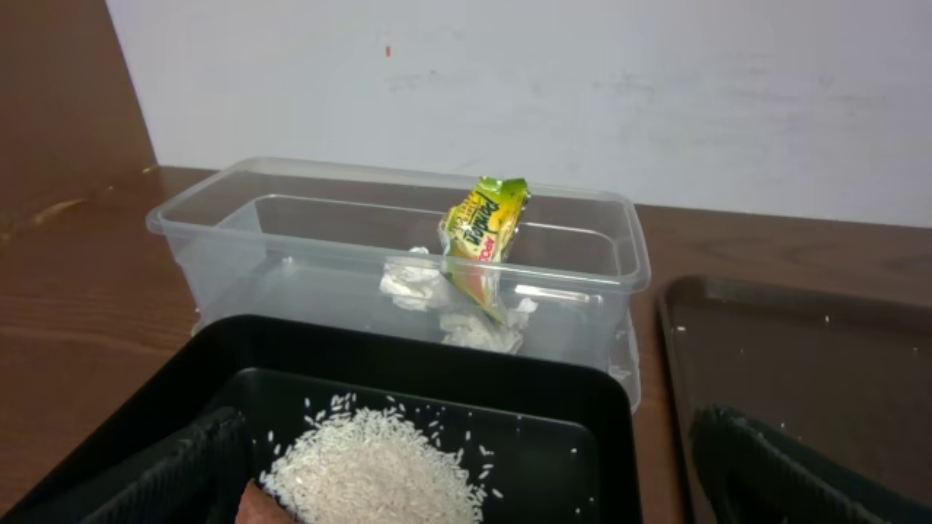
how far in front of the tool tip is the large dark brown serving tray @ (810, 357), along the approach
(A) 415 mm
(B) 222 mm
(B)
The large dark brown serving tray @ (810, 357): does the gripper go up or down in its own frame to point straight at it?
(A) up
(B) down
(B)
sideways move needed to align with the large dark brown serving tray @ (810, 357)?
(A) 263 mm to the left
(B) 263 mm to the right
(B)
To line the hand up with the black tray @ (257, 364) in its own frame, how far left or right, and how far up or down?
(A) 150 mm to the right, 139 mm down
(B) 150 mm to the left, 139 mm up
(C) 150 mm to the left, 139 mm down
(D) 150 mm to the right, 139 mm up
(C)
